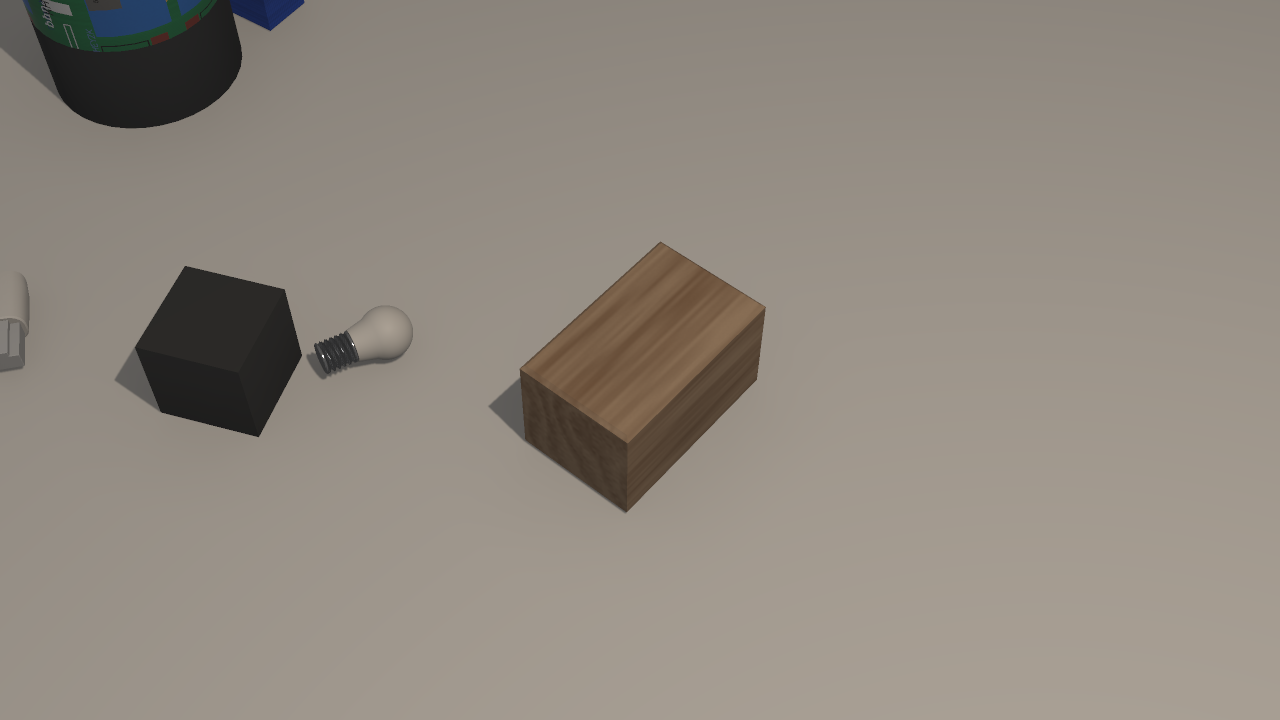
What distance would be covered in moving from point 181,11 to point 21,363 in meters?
0.15

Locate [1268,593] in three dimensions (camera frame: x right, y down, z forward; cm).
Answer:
(20.2, 7.5, 49.5)

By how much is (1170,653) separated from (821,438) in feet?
0.43

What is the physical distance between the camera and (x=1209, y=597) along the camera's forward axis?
49.4 centimetres

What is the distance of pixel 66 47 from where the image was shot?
58.8 cm

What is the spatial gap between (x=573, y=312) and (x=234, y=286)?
0.395ft

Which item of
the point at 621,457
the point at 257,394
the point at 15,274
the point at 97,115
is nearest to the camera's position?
the point at 621,457

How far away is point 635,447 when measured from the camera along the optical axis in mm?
484

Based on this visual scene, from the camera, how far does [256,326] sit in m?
0.51

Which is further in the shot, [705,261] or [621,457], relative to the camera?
[705,261]

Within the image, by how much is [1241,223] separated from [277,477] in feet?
1.22

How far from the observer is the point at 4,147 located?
0.61m

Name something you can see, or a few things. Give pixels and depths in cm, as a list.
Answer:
- bulb (368,339): 53.4 cm

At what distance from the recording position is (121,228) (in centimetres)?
58.4

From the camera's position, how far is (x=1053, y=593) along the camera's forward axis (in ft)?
1.62

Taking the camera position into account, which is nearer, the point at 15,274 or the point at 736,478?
the point at 736,478

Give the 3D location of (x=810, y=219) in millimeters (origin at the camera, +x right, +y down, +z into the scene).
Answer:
(65, -54, 592)

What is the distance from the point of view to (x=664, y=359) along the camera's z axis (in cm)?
49.5
